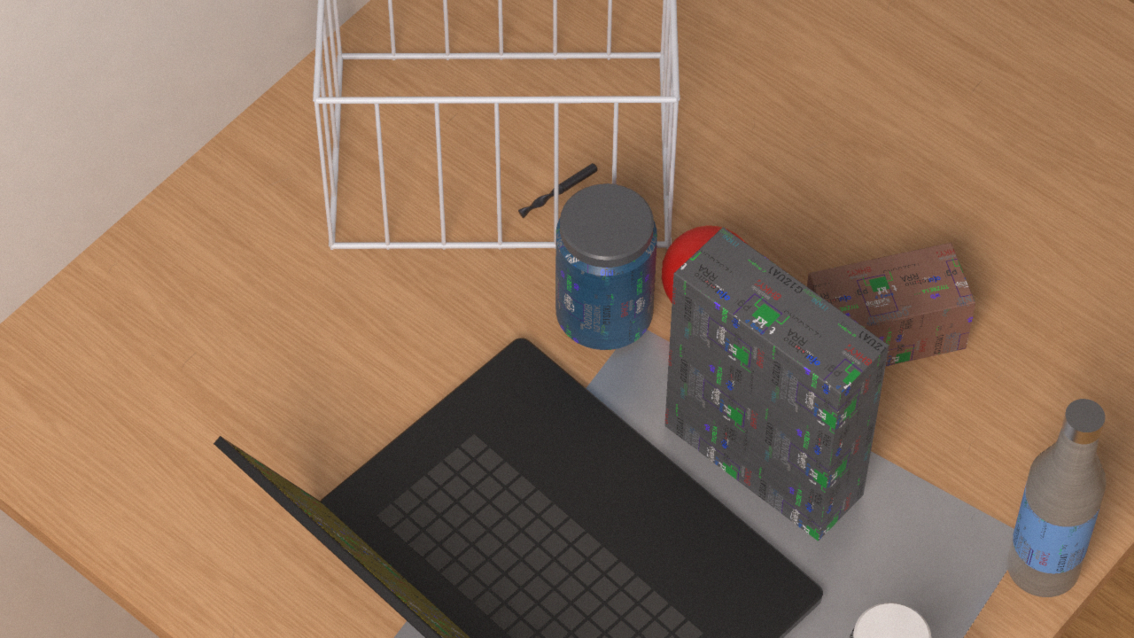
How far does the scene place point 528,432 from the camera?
2515 millimetres

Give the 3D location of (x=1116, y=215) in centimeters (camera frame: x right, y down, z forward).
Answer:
(48.5, -9.1, 265.9)

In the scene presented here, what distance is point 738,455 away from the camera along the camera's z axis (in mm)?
2472

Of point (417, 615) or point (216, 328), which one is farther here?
point (216, 328)

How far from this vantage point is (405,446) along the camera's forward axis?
2508 millimetres

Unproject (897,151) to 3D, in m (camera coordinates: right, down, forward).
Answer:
(0.295, -0.149, 2.697)

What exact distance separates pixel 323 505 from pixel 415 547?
8.2 centimetres

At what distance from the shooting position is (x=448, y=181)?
2677 mm

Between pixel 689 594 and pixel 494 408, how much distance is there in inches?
9.33

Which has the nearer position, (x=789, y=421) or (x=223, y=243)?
(x=789, y=421)

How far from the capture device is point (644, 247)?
2.475 m

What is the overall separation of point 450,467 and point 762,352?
315 millimetres

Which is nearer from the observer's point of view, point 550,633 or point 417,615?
point 417,615

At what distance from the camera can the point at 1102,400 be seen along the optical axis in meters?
2.553

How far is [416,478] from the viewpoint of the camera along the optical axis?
249.1cm

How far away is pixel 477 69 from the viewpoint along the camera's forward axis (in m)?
2.747

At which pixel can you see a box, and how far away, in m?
(904, 300), 2.522 m

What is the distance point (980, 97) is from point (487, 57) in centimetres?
44.8
